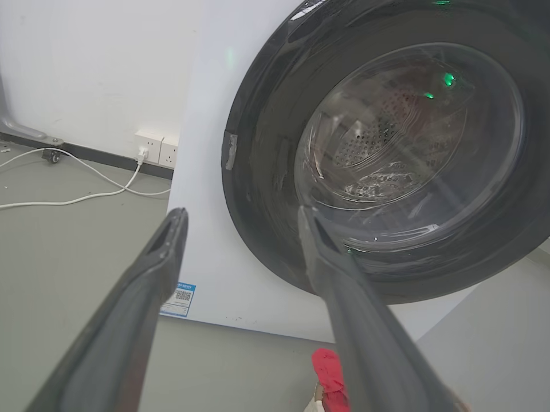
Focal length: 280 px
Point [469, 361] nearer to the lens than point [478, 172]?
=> no
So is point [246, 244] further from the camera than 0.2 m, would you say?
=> yes
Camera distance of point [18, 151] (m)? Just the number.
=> 0.944
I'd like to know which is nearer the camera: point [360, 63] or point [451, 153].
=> point [360, 63]
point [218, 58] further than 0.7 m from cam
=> no
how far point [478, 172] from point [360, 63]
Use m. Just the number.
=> 0.268
